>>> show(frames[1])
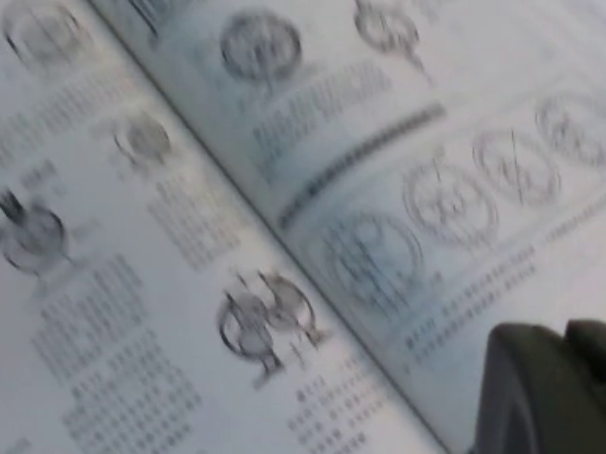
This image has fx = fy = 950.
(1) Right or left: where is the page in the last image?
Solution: right
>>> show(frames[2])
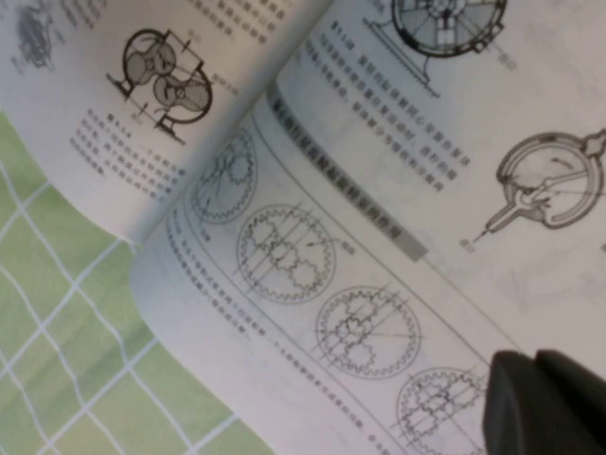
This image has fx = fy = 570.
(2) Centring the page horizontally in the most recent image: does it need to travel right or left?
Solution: right
